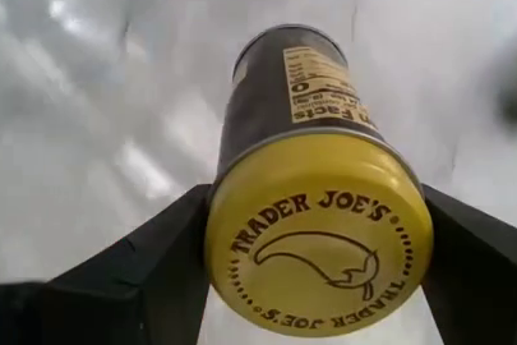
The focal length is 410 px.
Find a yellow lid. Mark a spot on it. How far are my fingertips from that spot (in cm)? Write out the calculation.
Where the fingertips would meet: pixel (313, 200), depth ≈ 10.9 cm
Yellow lid: pixel (321, 226), depth ≈ 8.3 cm
Ahead = object depth − fingertip depth = 8.3 − 10.9 = -2.6 cm
Right of the fingertips ≈ -0.1 cm
Down from the fingertips ≈ 0.1 cm
Total distance = √(ahead² + right² + down²) = √((-2.6)² + (-0.1)² + 0.1²) = 2.6 cm
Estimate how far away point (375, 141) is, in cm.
8.7
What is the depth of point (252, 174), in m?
0.082
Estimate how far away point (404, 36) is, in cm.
37.2
